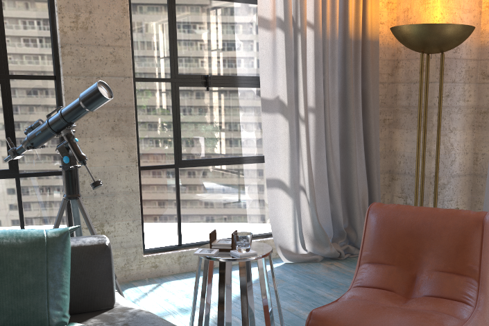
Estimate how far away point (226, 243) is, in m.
2.854
